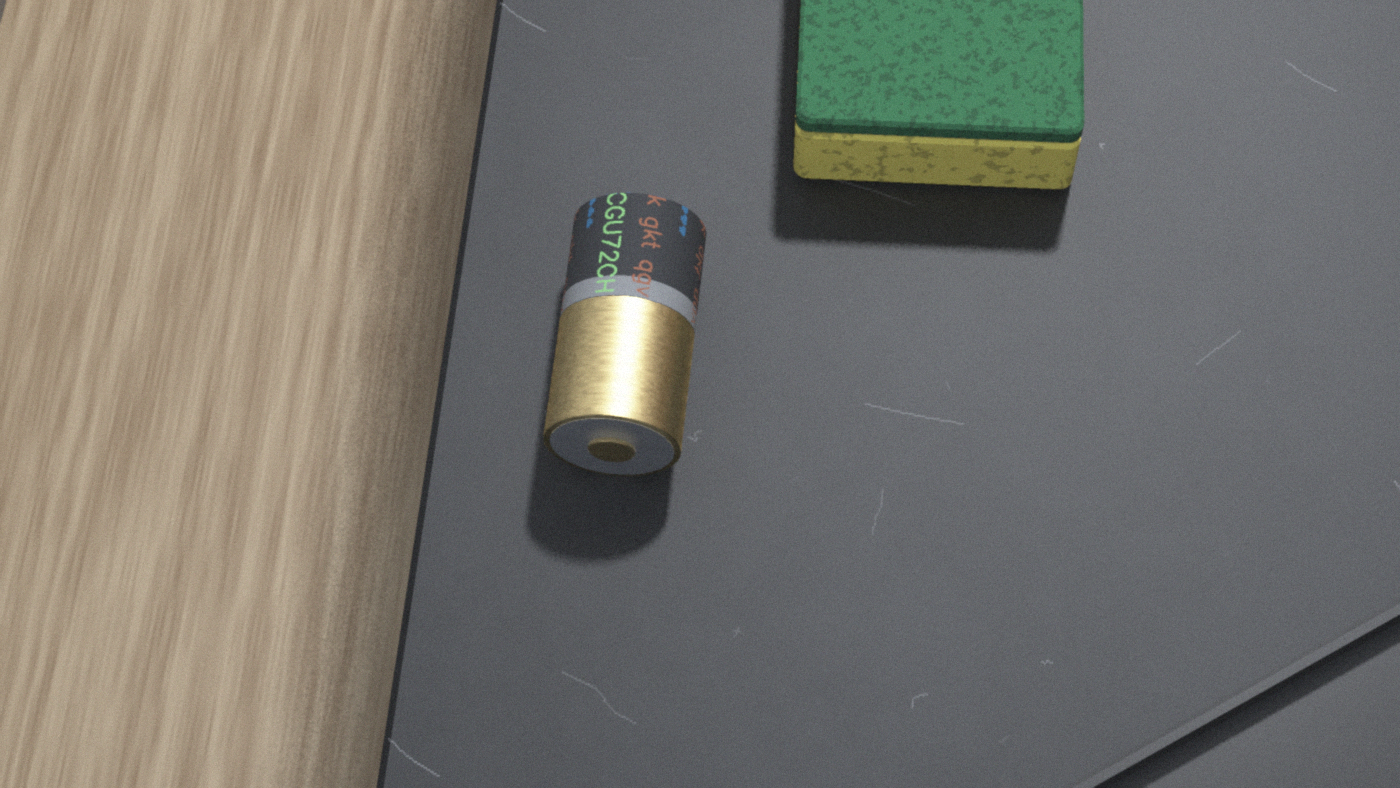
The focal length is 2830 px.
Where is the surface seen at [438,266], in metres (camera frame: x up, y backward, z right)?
(0.064, -1.427, -0.132)

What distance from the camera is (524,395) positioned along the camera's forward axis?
0.70 m

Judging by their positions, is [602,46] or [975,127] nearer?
[975,127]

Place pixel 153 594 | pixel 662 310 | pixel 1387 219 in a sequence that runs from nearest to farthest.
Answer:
pixel 662 310, pixel 1387 219, pixel 153 594

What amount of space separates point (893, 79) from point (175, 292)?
782 mm

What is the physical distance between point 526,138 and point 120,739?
664 mm

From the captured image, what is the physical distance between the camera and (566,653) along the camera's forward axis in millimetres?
666

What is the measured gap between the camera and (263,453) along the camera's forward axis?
4.528ft

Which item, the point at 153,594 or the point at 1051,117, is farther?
the point at 153,594

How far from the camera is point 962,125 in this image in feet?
2.29

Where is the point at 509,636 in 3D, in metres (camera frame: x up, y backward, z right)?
(-0.057, -0.668, -0.045)

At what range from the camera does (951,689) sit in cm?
66.2

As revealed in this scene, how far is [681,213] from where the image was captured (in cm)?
68.7

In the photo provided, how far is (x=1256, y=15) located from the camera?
748mm

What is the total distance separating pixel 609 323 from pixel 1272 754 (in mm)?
184

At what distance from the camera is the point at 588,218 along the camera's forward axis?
2.256 ft

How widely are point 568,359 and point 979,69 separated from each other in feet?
0.42

